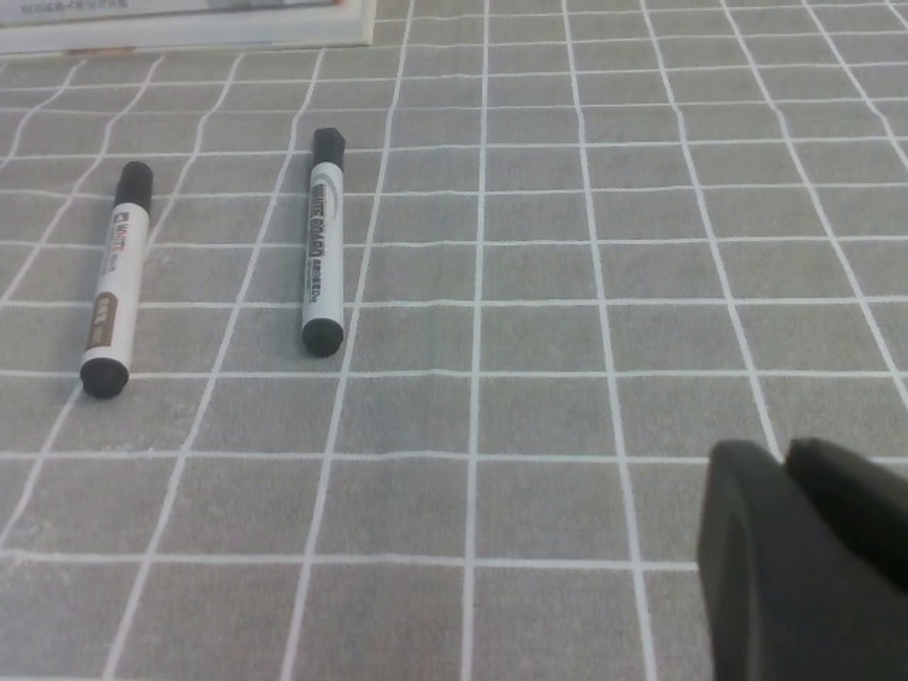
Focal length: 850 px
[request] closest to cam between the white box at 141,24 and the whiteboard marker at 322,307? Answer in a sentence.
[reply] Depth-wise, of the white box at 141,24 and the whiteboard marker at 322,307, the nearer is the whiteboard marker.
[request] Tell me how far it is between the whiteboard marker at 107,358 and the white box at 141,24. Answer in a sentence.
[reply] A string stretched from the whiteboard marker at 107,358 to the white box at 141,24 would measure 0.31 m.
